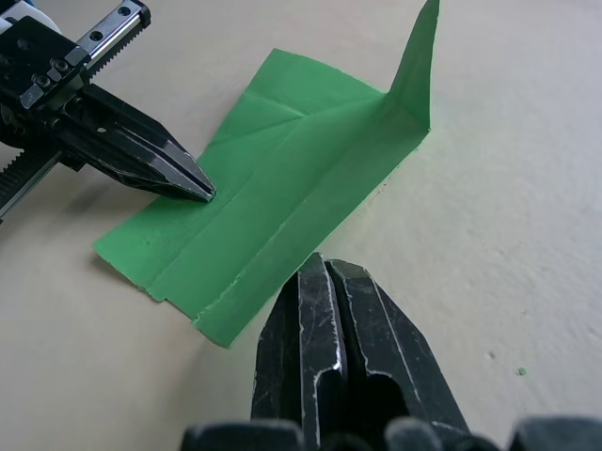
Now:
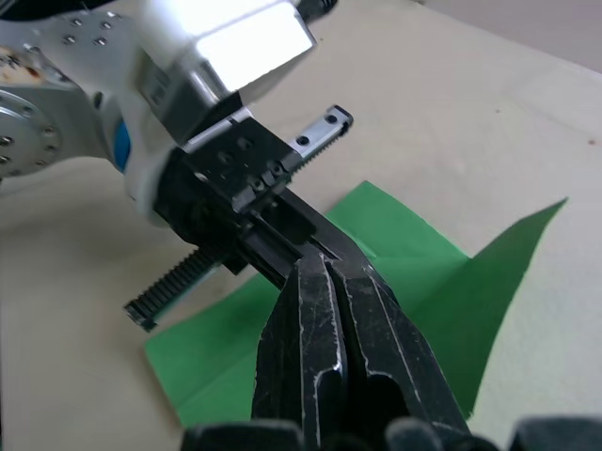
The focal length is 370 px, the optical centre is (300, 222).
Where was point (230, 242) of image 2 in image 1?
moved
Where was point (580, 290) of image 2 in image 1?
[483, 83]
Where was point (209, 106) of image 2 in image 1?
moved
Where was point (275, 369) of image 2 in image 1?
on the gripper
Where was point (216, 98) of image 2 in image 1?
out of view
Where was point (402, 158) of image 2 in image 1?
[303, 30]
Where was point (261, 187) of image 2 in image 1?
moved
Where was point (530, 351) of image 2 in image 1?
[449, 137]
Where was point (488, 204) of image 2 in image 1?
[390, 43]
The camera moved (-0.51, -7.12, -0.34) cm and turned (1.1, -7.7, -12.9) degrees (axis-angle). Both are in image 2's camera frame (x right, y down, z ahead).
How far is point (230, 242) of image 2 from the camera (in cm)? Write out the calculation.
In image 1: it moved, so can't triangulate
Depth by eye ~ 14.1 cm
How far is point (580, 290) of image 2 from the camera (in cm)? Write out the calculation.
In image 1: (483, 83)
Lens distortion: small
With the camera's turn undone = (483, 83) rotated by (-1.1, 7.7, 12.9) degrees = (577, 133)
Parallax in y = 133 - 290 = -157 px
Pixels from centre = 133 - 222 = -89 px
Depth = (focal length * move down - pixels from centre * move ahead) / parallax = (370 * (-7.12) - (-89) * (-0.34)) / (-157) = (-2634.4 - 30.26) / (-157) = -2664.66 / (-157) = 17.0 cm
